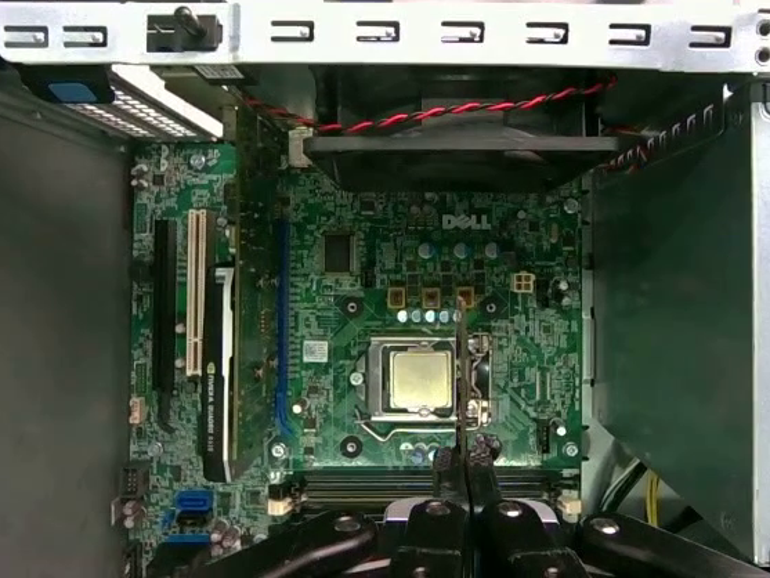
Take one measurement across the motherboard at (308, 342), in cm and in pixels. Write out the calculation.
True size ≈ 24.3 cm
Endpoints: (132, 342), (581, 342)
Size in pixels = 581 - 132 = 449 px
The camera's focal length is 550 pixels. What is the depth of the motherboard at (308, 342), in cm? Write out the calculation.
Distance from the camera = focal length × true size / size in pixels = 550 × 24.3 / 449 = 29.8 cm
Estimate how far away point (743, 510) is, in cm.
16.0
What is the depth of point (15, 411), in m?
0.215
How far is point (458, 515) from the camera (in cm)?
11.1
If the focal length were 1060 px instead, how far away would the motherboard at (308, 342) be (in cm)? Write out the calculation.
Distance from the camera = focal length × true size / size in pixels = 1060 × 24.3 / 449 = 57.4 cm
